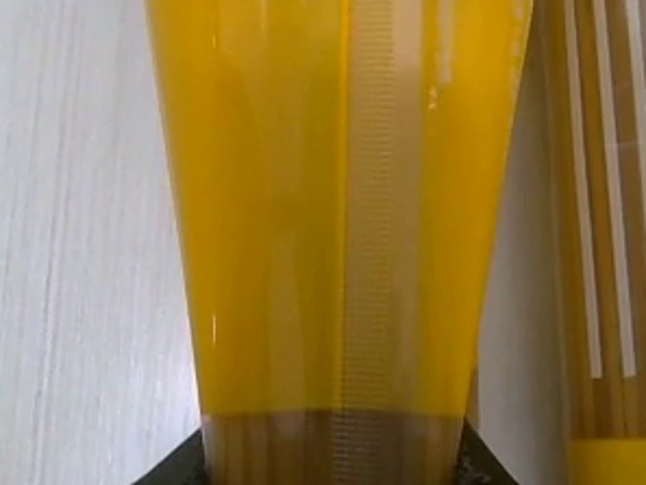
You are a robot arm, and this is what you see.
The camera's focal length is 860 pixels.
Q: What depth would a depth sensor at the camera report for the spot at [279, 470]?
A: The spot at [279, 470] is at a depth of 10.5cm.
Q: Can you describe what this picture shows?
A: A shiny yellow package with a ridged seam is seen close up over a pale, streaked surface, with dark gripper parts at the bottom and part of another yellow and brown item with pale stripes at the right.
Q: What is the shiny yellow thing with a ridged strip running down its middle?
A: It looks like a plastic package with a ridged seam.
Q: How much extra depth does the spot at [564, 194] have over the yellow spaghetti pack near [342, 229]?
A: The spot at [564, 194] sits deeper in the scene than the yellow spaghetti pack near [342, 229], by 4.1cm.
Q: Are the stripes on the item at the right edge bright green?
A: No, the stripes on the item at the right edge are whitish.
